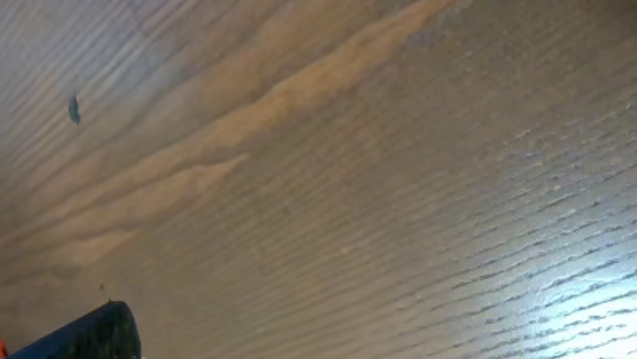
Has the spot at <482, 294> got more than 0.1 m of space between it and the camera?
=> yes
Has the spot at <379, 178> got more than 0.4 m of space between it and the camera?
=> no
Has the spot at <183, 121> got more than 0.1 m of space between it and the camera?
=> yes
Has the spot at <121, 250> got more than 0.4 m of space between it and the camera?
=> no
Has the spot at <485, 175> got more than 0.1 m of space between it and the camera?
=> yes
Has the spot at <629, 266> got more than 0.09 m of space between it and the camera?
=> yes
Compute the depth of the spot at <406, 303> in camera coordinates. I need it in metres.
=> About 0.221 m.
